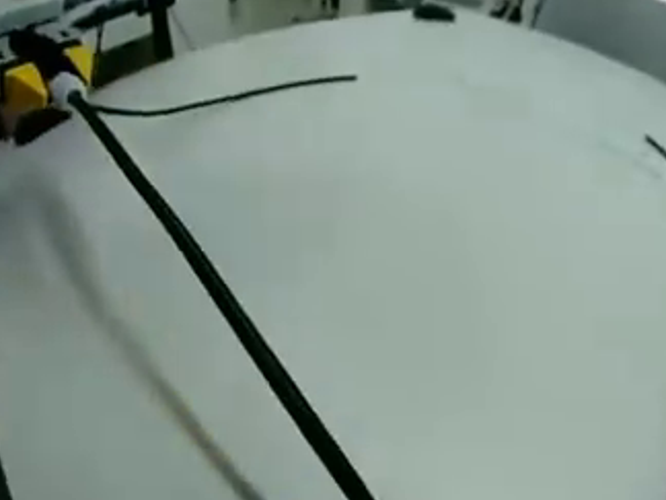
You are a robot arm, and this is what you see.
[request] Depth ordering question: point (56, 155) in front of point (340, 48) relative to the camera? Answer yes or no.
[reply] yes
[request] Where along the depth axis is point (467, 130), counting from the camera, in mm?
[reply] 408 millimeters
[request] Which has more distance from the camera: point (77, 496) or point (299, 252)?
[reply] point (299, 252)
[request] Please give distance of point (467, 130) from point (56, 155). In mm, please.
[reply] 460 millimeters
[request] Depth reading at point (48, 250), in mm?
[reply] 295 millimeters
